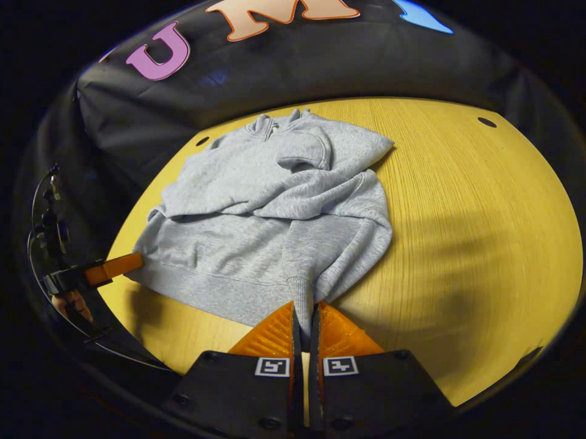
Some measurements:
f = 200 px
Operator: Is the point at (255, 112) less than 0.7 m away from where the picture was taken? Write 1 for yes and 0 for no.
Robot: 1
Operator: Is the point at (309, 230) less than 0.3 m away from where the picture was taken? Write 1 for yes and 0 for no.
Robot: 1
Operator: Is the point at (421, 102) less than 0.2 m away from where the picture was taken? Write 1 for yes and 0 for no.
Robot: 0
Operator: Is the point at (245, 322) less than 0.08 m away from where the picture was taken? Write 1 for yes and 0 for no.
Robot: 0
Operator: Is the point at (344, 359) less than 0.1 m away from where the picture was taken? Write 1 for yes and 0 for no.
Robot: 1
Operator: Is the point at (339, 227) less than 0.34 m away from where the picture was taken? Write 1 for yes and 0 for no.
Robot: 1
